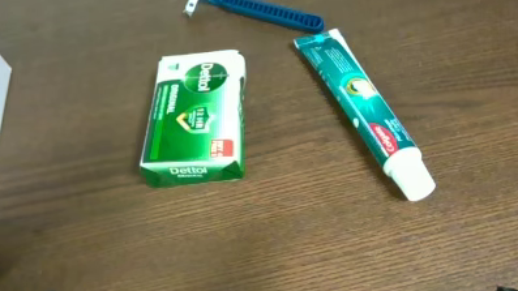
<question>In 'from the camera, the green packet located at (191, 154) is on the ___ of the toothpaste tube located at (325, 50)', which option is correct, left or right?
A. right
B. left</question>
<answer>B. left</answer>
<question>Does moving the toothpaste tube a short way to the right in the image take it farther from the green packet located at (191, 154)?
A. no
B. yes</question>
<answer>B. yes</answer>
